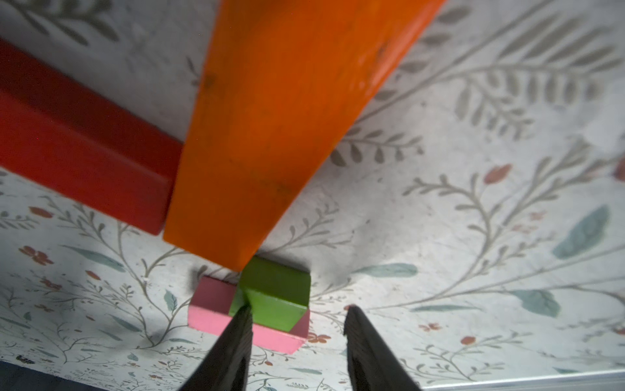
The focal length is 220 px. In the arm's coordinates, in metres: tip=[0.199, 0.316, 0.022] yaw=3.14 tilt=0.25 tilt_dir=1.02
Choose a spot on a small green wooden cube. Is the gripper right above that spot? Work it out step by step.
Small green wooden cube: at (274, 287)
Spot straight below the gripper: (304, 316)
Gap right in the picture ≈ -0.013 m
Gap up in the picture ≈ 0.013 m
Picture right, in the arm's axes = (cos(yaw), sin(yaw)) = (cos(3.14), sin(3.14)) = (-1.000, 0.002)
Picture up, in the arm's axes = (-sin(yaw), cos(yaw)) = (-0.002, -1.000)
Move = gap right × picture right + gap up × picture up = -0.013 × (-1.000, 0.002) + 0.013 × (-0.002, -1.000) = (0.013, -0.013) m
Goal = tip + move = (0.199, 0.316) + (0.013, -0.013) = (0.212, 0.303) m
Length of the move = √(0.013² + (-0.013)²) = 0.018 m
Lined up (within 0.02 m)? 0.018 < 0.02, so yes
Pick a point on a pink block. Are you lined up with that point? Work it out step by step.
Pink block: at (209, 307)
Spot straight below the gripper: (304, 316)
Gap right in the picture ≈ -0.046 m
Gap up in the picture ≈ -0.008 m, ignoring height (the point only appears above the landing spot because of the viewpoint)
Picture right, in the arm's axes = (cos(yaw), sin(yaw)) = (cos(3.14), sin(3.14)) = (-1.000, 0.002)
Picture up, in the arm's axes = (-sin(yaw), cos(yaw)) = (-0.002, -1.000)
Move = gap right × picture right + gap up × picture up = -0.046 × (-1.000, 0.002) + (-0.008) × (-0.002, -1.000) = (0.046, 0.008) m
Goal = tip + move = (0.199, 0.316) + (0.046, 0.008) = (0.245, 0.324) m
Length of the move = √(0.046² + 0.008²) = 0.047 m
Lined up (within 0.02 m)? 0.047 ≥ 0.02, so no
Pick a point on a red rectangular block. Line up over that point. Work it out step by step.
Red rectangular block: at (75, 143)
Spot straight below the gripper: (304, 316)
Gap right in the picture ≈ -0.057 m
Gap up in the picture ≈ 0.074 m
Picture right, in the arm's axes = (cos(yaw), sin(yaw)) = (cos(3.14), sin(3.14)) = (-1.000, 0.002)
Picture up, in the arm's axes = (-sin(yaw), cos(yaw)) = (-0.002, -1.000)
Move = gap right × picture right + gap up × picture up = -0.057 × (-1.000, 0.002) + 0.074 × (-0.002, -1.000) = (0.057, -0.074) m
Goal = tip + move = (0.199, 0.316) + (0.057, -0.074) = (0.256, 0.242) m
Length of the move = √(0.057² + (-0.074)²) = 0.093 m
Lined up before the move (within 0.02 m)? 0.093 ≥ 0.02, so no
